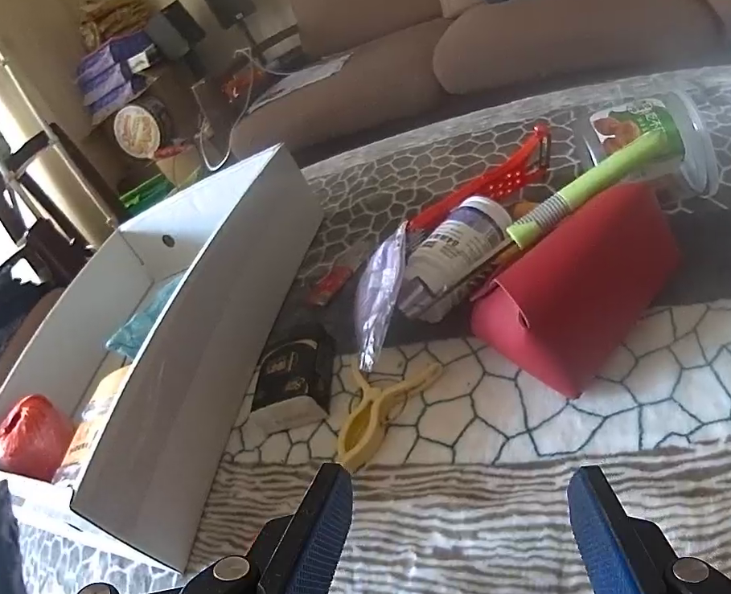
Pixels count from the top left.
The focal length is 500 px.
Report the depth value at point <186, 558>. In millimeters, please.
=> Approximately 293 millimeters.
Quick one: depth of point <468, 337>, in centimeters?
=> Approximately 32.0 centimeters.
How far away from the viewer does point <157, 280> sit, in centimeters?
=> Approximately 68.7 centimeters.
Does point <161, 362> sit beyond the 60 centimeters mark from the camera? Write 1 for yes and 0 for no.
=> 0
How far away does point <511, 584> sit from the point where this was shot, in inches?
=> Approximately 7.5 inches.
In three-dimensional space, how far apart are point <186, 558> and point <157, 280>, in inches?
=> Approximately 18.8 inches.
